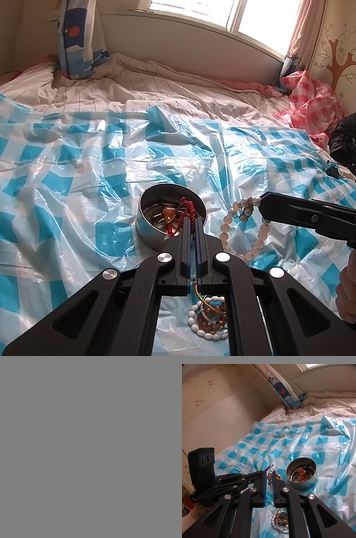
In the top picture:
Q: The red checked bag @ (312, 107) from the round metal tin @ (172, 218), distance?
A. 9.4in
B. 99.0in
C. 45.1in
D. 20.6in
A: C.
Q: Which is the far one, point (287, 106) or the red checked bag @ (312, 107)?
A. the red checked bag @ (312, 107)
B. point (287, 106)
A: B.
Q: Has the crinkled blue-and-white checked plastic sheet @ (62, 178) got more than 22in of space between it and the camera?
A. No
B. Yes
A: A.
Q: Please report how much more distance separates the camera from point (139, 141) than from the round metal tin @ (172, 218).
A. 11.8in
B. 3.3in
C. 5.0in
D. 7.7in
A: D.
